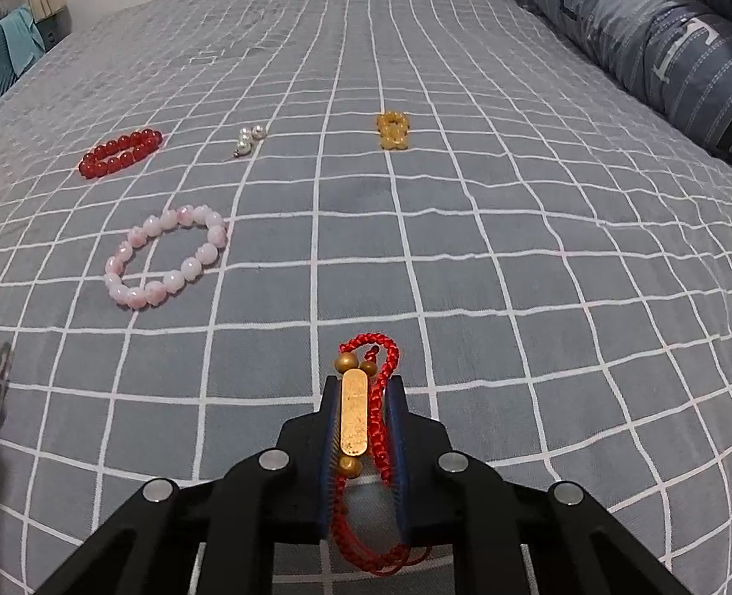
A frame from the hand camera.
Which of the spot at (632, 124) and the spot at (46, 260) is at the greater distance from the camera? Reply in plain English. The spot at (632, 124) is further.
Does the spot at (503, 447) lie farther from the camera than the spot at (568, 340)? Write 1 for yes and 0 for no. 0
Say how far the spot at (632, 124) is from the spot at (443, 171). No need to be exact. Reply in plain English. approx 0.35 meters
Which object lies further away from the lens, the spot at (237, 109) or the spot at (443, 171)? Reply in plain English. That would be the spot at (237, 109).
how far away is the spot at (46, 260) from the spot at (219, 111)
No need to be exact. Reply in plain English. 0.22 meters or so.
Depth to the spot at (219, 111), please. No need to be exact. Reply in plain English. Around 0.33 meters.
